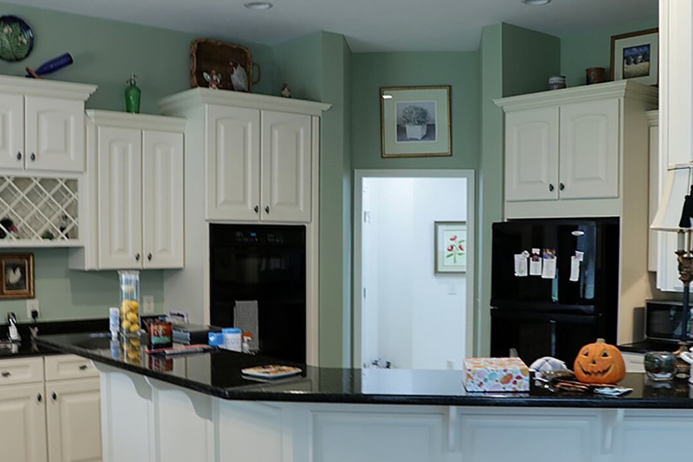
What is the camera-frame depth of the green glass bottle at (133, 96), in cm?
517.2
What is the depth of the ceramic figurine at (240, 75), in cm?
535.5
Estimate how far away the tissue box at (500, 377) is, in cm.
253.5
